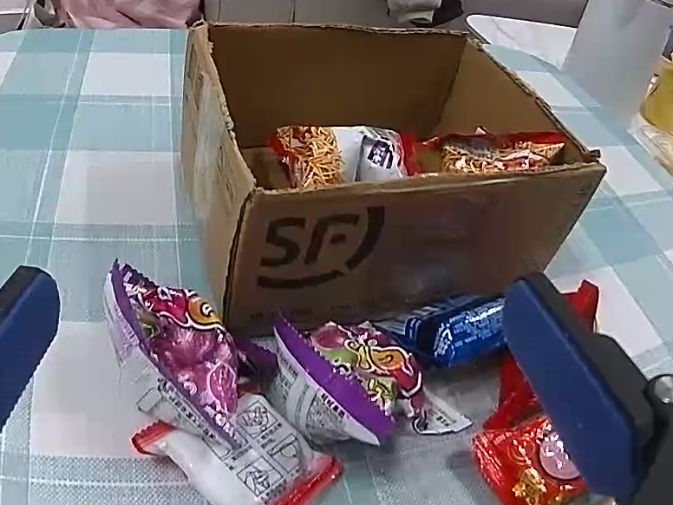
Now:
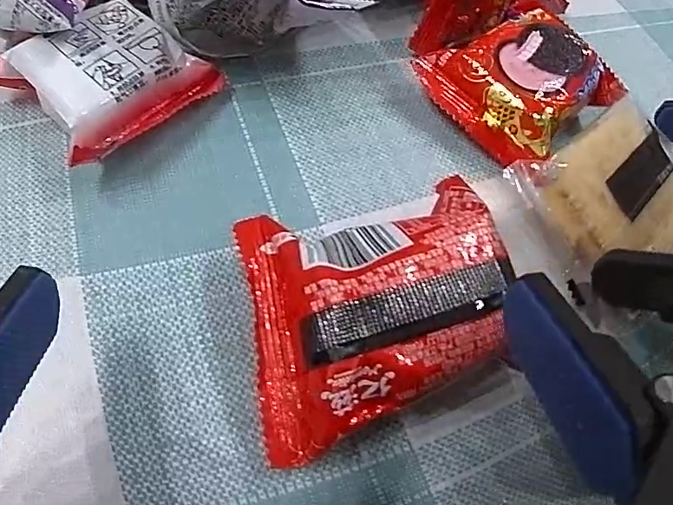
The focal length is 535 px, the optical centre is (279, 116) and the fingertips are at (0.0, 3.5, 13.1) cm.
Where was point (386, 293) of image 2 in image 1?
out of view
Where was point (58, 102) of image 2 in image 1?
[215, 500]
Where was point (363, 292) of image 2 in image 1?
out of view
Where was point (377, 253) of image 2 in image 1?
out of view
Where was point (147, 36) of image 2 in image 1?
[286, 442]
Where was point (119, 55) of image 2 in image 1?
[265, 461]
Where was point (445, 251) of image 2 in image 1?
out of view
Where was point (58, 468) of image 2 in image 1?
out of view
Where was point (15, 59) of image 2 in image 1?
[170, 447]
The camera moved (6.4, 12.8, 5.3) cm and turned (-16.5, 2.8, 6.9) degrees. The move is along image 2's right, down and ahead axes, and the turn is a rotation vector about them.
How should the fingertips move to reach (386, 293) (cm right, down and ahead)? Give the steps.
Match in image 1: out of view, so can't triangulate
Depth by eye ≈ 15.1 cm
Right of the camera ≈ 3.2 cm
Down from the camera ≈ 5.3 cm
From the fingertips = (right, down, depth) − fingertips = (3.2, 5.3, 15.1) − (0.0, 3.5, 13.1) = (3.2, 1.8, 2.0) cm
Between the fingers? no
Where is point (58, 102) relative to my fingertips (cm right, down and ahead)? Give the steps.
Match in image 1: (215, 500)
Lens distortion: too large to triangulate
Depth by eye ≈ 19.7 cm
Right of the camera ≈ -8.6 cm
Down from the camera ≈ -0.5 cm
From the fingertips = (right, down, depth) − fingertips = (-8.6, -0.5, 19.7) − (0.0, 3.5, 13.1) = (-8.6, -4.0, 6.6) cm
Between the fingers? no
